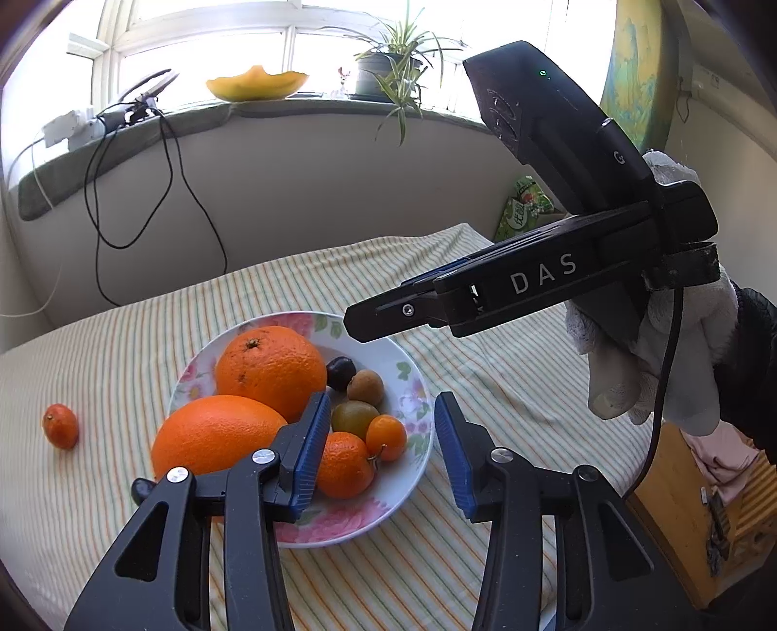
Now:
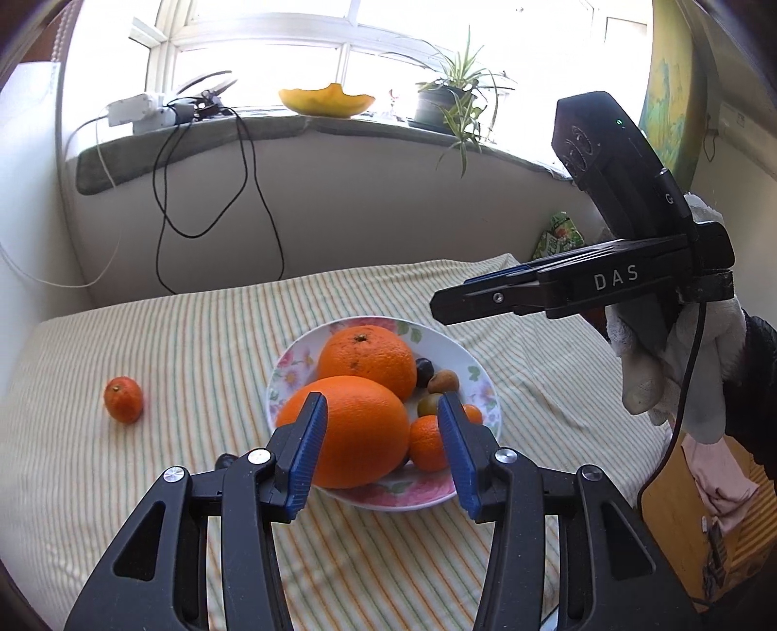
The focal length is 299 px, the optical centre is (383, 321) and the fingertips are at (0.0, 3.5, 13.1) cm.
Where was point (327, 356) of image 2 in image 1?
[220, 368]
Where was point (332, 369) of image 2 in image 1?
[222, 383]
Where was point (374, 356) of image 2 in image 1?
[262, 365]
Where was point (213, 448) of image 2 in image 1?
[135, 470]
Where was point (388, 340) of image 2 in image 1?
[283, 343]
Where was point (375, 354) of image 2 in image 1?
[263, 363]
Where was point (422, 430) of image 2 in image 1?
[328, 450]
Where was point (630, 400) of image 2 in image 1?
[599, 404]
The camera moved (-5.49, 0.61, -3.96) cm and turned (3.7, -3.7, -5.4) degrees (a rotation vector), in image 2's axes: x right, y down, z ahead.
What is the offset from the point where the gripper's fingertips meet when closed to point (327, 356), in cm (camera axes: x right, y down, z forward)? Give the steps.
In image 1: (220, 368)
Lens distortion: too large to triangulate
Depth ≈ 21.0 cm
Right of the camera = (x − centre x) × depth ÷ focal length = (327 − 383) × 21.0 ÷ 299 = -3.9 cm
Down from the camera = (y − centre y) × depth ÷ focal length = (356 − 321) × 21.0 ÷ 299 = 2.5 cm
Offset = (right, down, depth) − fingertips = (-3.9, 2.5, 21.0) − (0.0, 3.5, 13.1) = (-3.9, -1.0, 7.9) cm
If I closed now, would that point be between the fingertips? no
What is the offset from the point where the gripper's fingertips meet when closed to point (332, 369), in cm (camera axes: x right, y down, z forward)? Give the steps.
In image 1: (222, 383)
Lens distortion: too large to triangulate
Depth ≈ 20.3 cm
Right of the camera = (x − centre x) × depth ÷ focal length = (332 − 383) × 20.3 ÷ 299 = -3.5 cm
Down from the camera = (y − centre y) × depth ÷ focal length = (369 − 321) × 20.3 ÷ 299 = 3.3 cm
Offset = (right, down, depth) − fingertips = (-3.5, 3.3, 20.3) − (0.0, 3.5, 13.1) = (-3.5, -0.2, 7.2) cm
If I closed now, would that point be between the fingertips? no
